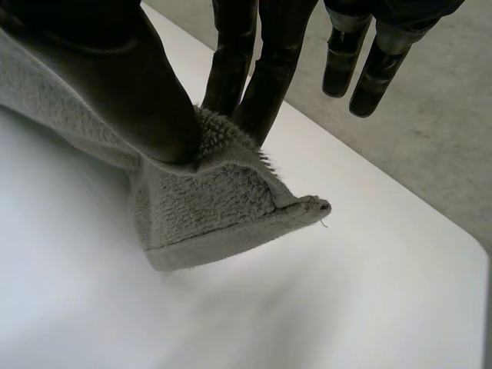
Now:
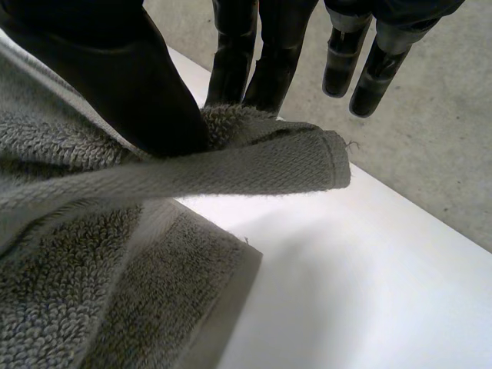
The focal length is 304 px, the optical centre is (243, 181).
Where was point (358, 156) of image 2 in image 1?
[327, 123]
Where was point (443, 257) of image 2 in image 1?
[371, 194]
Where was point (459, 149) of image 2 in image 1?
[393, 120]
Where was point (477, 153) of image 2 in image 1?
[404, 123]
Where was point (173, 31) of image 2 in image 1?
[179, 12]
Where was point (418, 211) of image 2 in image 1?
[365, 163]
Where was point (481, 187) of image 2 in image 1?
[406, 146]
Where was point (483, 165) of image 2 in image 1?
[408, 132]
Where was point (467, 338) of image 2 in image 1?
[366, 235]
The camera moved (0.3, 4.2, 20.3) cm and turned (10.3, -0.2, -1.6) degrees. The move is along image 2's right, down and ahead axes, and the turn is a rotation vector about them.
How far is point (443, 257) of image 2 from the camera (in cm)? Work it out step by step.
In image 1: (371, 194)
Lens distortion: small
Corrected for the turn = (371, 194) rotated by (-10.3, 0.2, 1.6) degrees = (374, 254)
Shift in x = 374 − 443 = -69 px
Pixels from centre = 374 − 243 = 131 px
Depth = (focal length × move right − pixels from centre × move ahead) / shift = (304 × 0.3 − 131 × 20.3) / (-69) = (91.2 − 2659.3) / (-69) = -2568.1 / (-69) = 37.2 cm
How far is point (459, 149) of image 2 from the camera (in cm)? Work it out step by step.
In image 1: (393, 120)
Lens distortion: small
Corrected for the turn = (393, 120) rotated by (-10.3, 0.2, 1.6) degrees = (392, 180)
Shift in x = 392 − 459 = -67 px
Pixels from centre = 392 − 243 = 149 px
Depth = (focal length × move right − pixels from centre × move ahead) / shift = (304 × 0.3 − 149 × 20.3) / (-67) = (91.2 − 3024.7) / (-67) = -2933.5 / (-67) = 43.8 cm
